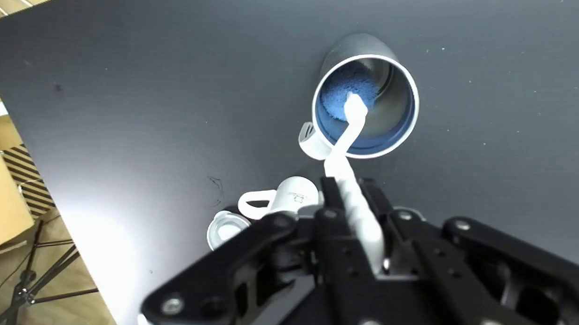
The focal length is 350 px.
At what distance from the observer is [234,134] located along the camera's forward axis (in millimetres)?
554

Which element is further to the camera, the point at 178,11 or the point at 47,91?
the point at 47,91

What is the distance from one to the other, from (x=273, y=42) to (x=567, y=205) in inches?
19.97

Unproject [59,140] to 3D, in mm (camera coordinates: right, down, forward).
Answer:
(-401, -38, 598)

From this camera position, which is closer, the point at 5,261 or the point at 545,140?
the point at 545,140

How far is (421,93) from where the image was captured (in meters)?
0.497

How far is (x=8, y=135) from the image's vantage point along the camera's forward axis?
1.304 metres

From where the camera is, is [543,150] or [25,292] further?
[25,292]

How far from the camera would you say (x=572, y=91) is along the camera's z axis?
47.2 cm

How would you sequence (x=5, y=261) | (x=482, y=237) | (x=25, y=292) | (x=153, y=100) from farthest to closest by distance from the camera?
(x=5, y=261)
(x=25, y=292)
(x=153, y=100)
(x=482, y=237)

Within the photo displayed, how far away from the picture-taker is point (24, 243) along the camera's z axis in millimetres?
1463

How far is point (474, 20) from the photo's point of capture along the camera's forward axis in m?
0.458

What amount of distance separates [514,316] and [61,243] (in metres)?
1.897

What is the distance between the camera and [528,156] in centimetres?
50.9

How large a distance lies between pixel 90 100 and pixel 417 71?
0.515 metres

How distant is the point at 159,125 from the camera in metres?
0.565

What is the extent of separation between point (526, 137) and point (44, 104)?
0.760 m

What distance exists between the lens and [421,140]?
0.520m

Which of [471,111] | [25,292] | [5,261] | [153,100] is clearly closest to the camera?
[471,111]

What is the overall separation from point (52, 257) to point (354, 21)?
178.5 centimetres

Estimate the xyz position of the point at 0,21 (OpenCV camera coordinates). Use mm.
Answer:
(-454, -222, 540)

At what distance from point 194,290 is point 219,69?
1.557 ft

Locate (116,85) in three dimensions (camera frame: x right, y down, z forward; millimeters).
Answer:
(-277, -123, 551)
